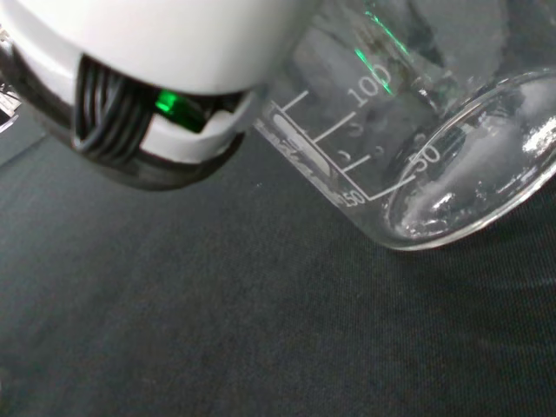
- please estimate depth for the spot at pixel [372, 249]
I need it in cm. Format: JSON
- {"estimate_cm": 14.8}
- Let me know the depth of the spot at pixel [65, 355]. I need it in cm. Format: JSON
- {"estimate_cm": 21.1}
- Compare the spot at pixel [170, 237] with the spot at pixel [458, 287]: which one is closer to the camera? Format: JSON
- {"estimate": "spot at pixel [458, 287]"}
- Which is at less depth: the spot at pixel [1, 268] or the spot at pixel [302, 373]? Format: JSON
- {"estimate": "spot at pixel [302, 373]"}
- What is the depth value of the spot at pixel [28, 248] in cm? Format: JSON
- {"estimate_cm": 32.4}
